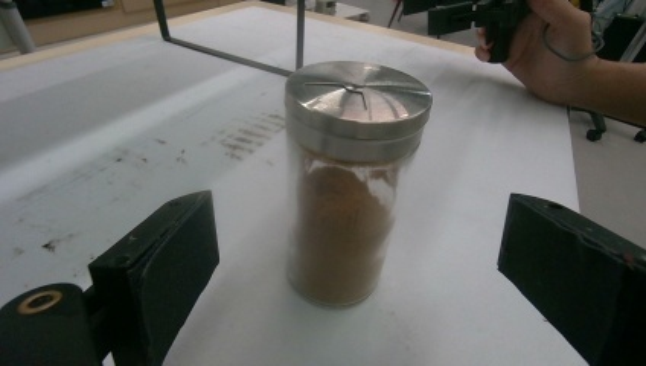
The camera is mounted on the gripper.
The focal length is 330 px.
would the metal lid be more than 7 cm across
Nope
From the camera, how far is the metal lid?
It's 10.1 cm away.
